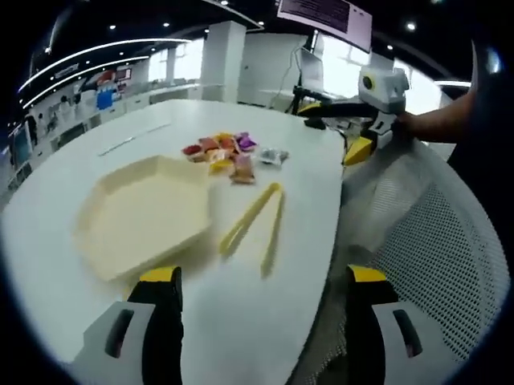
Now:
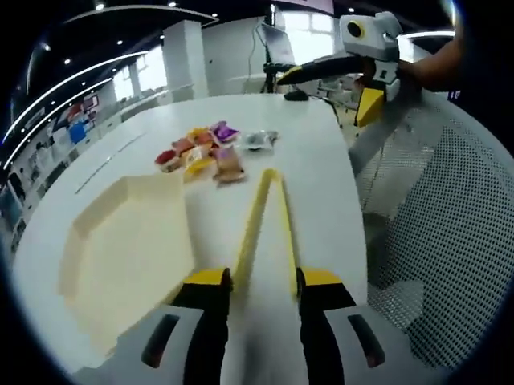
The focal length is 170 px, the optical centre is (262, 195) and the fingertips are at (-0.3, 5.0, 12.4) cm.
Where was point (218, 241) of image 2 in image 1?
[222, 223]
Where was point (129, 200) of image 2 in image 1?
[157, 175]
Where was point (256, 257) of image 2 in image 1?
[241, 243]
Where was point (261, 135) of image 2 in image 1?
[274, 153]
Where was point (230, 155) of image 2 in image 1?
[247, 162]
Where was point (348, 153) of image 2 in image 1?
[341, 185]
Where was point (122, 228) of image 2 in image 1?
[147, 194]
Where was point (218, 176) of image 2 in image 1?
[234, 176]
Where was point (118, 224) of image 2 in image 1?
[143, 190]
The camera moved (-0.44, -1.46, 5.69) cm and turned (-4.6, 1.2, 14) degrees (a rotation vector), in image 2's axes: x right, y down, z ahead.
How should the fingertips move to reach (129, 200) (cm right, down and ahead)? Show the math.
Match in image 1: (157, 175)
Lens distortion: too large to triangulate
Depth by eye ≈ 18.5 cm
Right of the camera ≈ -18.7 cm
Down from the camera ≈ 0.7 cm
Offset = (right, down, depth) − fingertips = (-18.7, 0.7, 18.5) − (-0.3, 5.0, 12.4) = (-18.4, -4.3, 6.1) cm
Between the fingers? no
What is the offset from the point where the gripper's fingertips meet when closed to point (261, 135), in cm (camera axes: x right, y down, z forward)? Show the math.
Match in image 1: (274, 153)
Lens distortion: small
Corrected for the turn = (274, 153) rotated by (4.6, -1.2, -14) degrees = (258, 137)
Disparity in x = 258 − 261 = -3 px, too small to triangulate
Depth by eye ≈ 27.9 cm
Right of the camera ≈ -0.3 cm
Down from the camera ≈ -10.2 cm
Offset = (right, down, depth) − fingertips = (-0.3, -10.2, 27.9) − (-0.3, 5.0, 12.4) = (0.0, -15.2, 15.5) cm
Between the fingers? no
